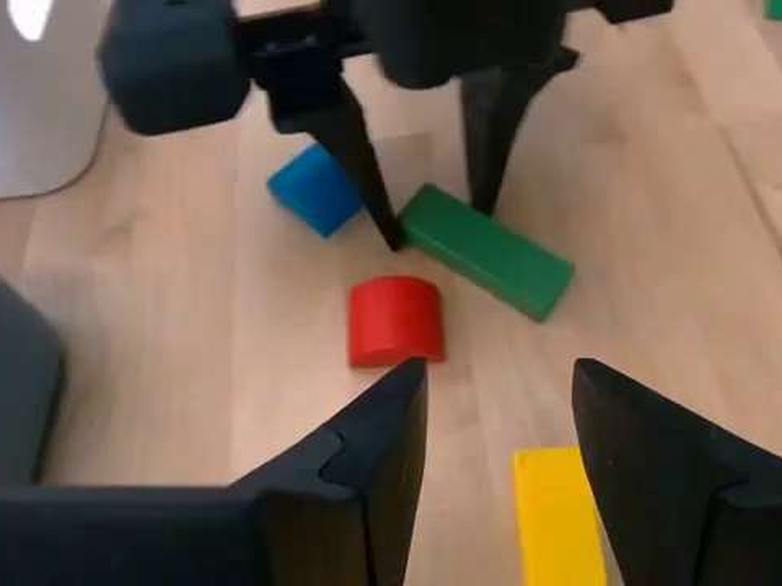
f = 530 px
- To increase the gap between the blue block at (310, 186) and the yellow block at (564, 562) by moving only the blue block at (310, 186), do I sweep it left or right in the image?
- left
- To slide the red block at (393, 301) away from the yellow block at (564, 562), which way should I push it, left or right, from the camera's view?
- left
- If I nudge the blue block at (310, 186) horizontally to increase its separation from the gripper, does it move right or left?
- left
